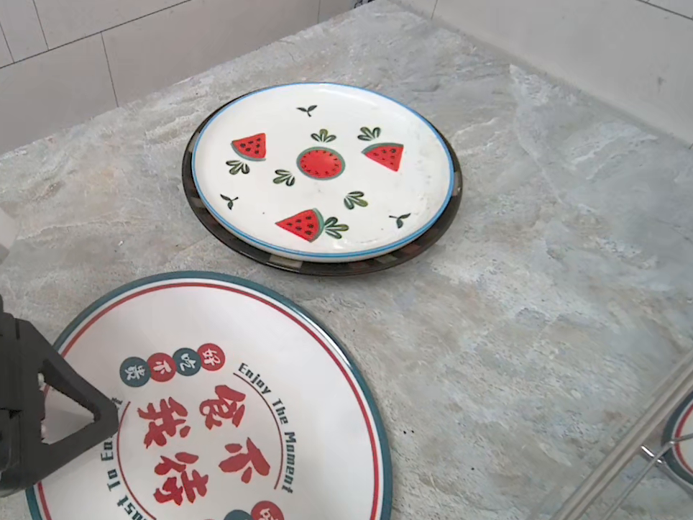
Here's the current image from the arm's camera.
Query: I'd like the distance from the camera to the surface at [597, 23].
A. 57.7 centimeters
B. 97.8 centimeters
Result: A.
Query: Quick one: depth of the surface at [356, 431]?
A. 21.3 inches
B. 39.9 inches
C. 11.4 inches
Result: C.
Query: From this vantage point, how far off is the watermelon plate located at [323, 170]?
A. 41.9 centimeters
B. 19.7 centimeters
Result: A.
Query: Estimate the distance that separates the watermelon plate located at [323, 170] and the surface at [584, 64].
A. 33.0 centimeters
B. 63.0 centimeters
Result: A.
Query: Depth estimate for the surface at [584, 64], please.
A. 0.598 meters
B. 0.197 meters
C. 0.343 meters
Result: A.
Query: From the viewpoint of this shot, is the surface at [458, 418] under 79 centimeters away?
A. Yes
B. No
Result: A.
